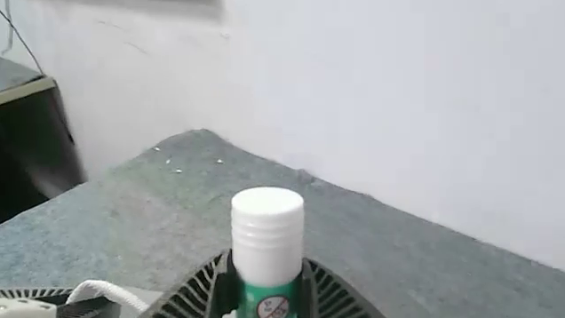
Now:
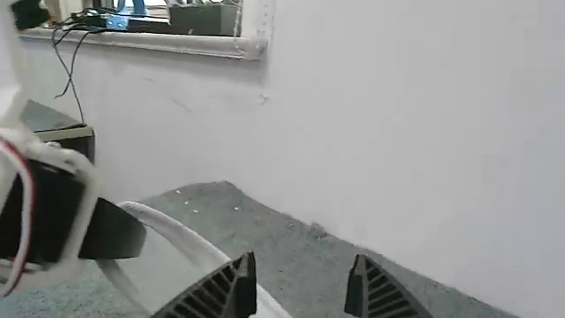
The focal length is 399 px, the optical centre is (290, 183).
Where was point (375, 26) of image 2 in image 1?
out of view
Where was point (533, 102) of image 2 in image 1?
[510, 28]
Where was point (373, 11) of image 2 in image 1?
out of view
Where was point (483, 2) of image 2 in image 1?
out of view
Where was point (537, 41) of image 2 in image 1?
out of view
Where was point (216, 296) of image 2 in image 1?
on the gripper
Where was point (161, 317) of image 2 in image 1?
on the gripper
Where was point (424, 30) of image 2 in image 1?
out of view
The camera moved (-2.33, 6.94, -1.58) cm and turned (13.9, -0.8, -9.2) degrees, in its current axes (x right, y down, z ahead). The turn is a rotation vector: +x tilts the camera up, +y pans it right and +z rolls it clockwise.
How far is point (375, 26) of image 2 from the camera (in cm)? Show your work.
In image 1: out of view, so can't triangulate
Depth ~ 53.0 cm
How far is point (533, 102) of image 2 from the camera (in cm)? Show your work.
In image 1: (510, 28)
Lens distortion: small
Corrected for the turn = (510, 28) rotated by (-13.9, 0.8, 9.2) degrees = (519, 166)
Parallax in y = 166 - 102 = 64 px
Pixels from centre = 166 - 183 = -17 px
Depth = (focal length * move down - pixels from centre * move ahead) / parallax = (399 * 6.94 - (-17) * (-1.58)) / 64 = (2769.06 - 26.86) / 64 = 2742.2 / 64 = 42.8 cm
